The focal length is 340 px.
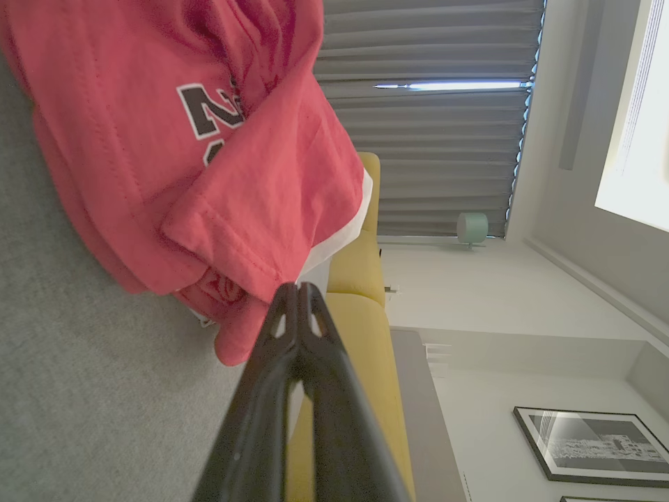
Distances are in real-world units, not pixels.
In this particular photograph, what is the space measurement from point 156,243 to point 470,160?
3.73 meters

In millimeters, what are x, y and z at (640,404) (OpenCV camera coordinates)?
(1616, 810, 1871)

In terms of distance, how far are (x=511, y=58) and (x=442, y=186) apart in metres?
1.22

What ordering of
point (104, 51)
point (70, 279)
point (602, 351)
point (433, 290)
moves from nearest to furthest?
point (104, 51) → point (70, 279) → point (602, 351) → point (433, 290)

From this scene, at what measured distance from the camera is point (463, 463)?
149.1 cm

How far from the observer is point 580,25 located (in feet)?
9.81

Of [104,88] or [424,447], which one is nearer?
[104,88]

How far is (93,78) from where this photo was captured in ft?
0.29

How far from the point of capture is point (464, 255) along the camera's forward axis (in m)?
3.21

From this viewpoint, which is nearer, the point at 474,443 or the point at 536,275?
the point at 474,443

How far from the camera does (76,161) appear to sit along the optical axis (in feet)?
0.30

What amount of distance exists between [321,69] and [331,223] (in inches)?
133.39

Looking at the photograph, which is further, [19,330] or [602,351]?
[602,351]

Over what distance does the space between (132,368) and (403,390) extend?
1.57 meters

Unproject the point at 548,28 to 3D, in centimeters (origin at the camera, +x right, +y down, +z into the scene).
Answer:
(179.6, -187.4, 305.8)

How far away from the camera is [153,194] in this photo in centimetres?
10.5

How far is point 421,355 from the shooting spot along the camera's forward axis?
71.60 inches

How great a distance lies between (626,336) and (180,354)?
2.53m

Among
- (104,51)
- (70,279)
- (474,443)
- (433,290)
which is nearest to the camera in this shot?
(104,51)

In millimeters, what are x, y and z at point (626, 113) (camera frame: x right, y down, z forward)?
(1990, -937, 2508)

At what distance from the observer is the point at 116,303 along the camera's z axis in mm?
151

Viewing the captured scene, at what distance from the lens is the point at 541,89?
10.543 feet

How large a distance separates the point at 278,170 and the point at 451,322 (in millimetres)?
2147
